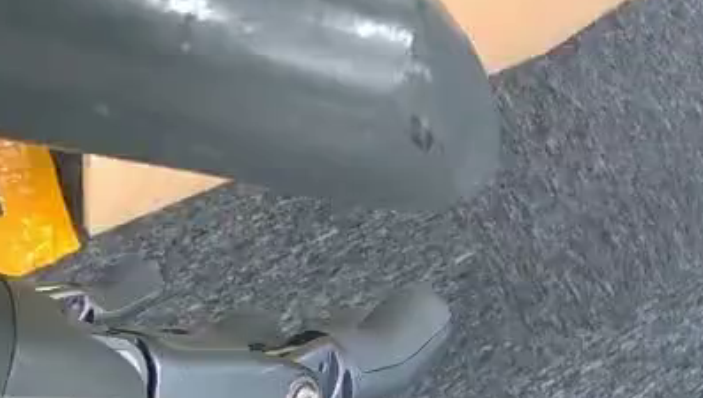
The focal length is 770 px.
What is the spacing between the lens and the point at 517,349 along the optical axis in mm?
820

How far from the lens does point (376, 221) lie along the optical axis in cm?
79.6

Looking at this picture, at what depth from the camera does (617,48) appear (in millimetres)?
938

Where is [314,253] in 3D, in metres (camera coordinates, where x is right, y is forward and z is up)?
(-0.039, 0.768, -0.053)

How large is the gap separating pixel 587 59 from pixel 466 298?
0.324 metres

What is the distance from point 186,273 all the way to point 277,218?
10.4 cm

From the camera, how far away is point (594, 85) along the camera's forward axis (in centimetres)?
91.5

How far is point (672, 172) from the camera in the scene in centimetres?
92.6

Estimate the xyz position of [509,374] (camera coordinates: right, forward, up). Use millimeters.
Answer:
(153, 813, -172)

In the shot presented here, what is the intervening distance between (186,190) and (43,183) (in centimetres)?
13.8

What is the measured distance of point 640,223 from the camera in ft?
2.946

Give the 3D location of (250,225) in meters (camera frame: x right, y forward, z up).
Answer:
(-0.100, 0.751, -0.025)

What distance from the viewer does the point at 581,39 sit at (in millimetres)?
923

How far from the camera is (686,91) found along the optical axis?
0.958 meters

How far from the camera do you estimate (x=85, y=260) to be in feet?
2.266
